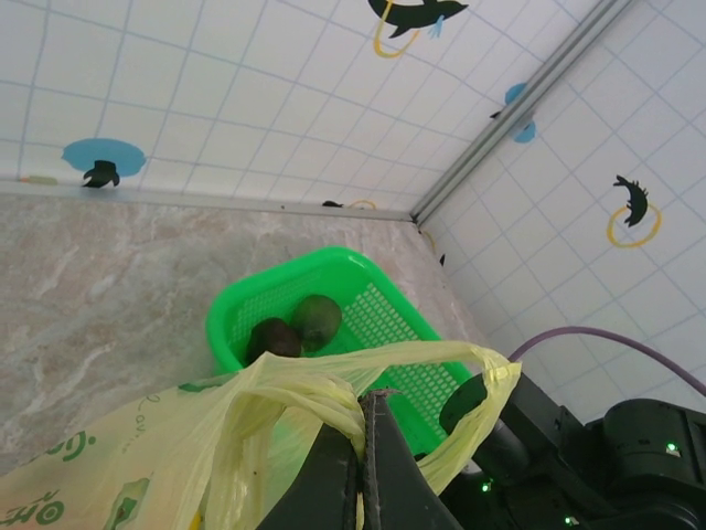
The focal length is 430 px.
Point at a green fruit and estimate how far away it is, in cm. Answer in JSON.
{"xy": [317, 317], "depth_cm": 51.6}
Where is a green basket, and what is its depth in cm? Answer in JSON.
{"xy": [378, 315], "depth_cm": 56.9}
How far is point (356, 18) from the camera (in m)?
0.53
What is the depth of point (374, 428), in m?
0.07
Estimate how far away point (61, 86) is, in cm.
43.8
